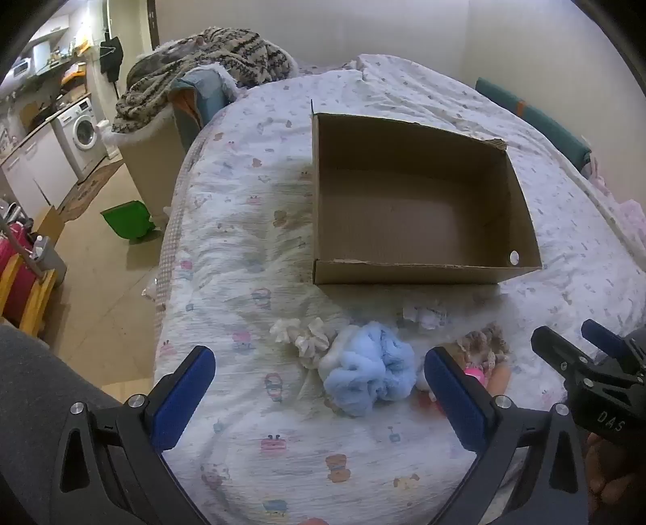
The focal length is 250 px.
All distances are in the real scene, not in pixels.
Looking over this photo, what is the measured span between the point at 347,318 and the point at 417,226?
0.172 m

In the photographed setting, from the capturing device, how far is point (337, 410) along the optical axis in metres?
0.208

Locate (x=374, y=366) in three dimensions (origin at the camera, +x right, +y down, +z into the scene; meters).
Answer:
(0.043, 0.071, 0.182)

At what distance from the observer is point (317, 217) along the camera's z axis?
221 mm

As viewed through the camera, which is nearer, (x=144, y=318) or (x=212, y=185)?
(x=212, y=185)

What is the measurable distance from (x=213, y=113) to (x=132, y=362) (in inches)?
34.72

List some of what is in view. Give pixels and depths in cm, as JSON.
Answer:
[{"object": "blue scrunchie", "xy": [370, 370], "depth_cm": 17.8}]

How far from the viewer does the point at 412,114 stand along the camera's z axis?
2.276ft

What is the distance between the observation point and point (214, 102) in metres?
0.463

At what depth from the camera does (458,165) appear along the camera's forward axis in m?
0.314

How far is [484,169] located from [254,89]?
24.93 inches

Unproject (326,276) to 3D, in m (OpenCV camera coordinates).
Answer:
(0.007, 0.001, 0.253)

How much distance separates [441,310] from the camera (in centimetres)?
26.5

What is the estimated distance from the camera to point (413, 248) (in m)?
0.319

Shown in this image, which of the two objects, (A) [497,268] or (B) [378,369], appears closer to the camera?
(B) [378,369]

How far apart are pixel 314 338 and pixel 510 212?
32.0cm

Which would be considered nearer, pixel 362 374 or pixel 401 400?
pixel 362 374

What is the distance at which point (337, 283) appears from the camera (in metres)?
0.286
